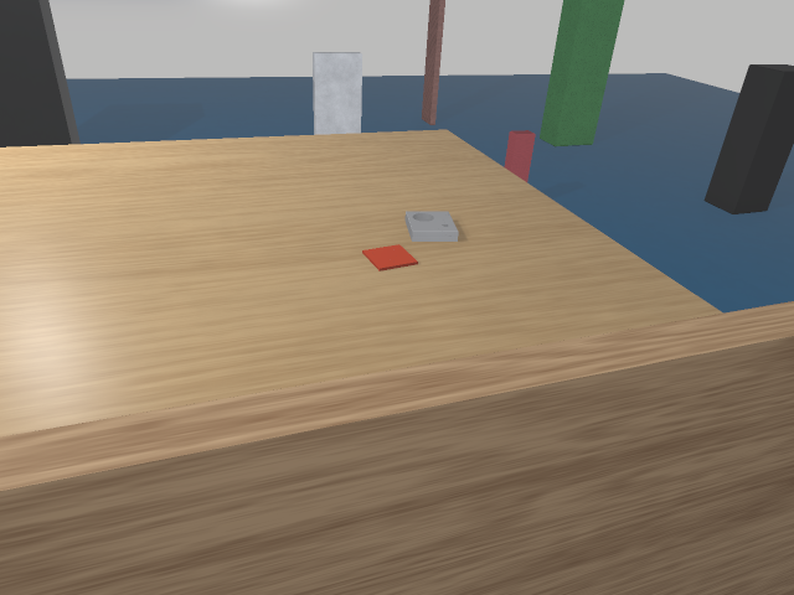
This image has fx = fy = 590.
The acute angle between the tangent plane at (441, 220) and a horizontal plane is 1°.
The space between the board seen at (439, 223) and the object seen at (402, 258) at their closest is 23 millimetres.
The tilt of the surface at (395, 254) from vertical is 90°.
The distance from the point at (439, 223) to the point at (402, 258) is 97 millimetres.
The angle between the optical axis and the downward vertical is 60°.
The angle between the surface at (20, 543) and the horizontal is 90°.
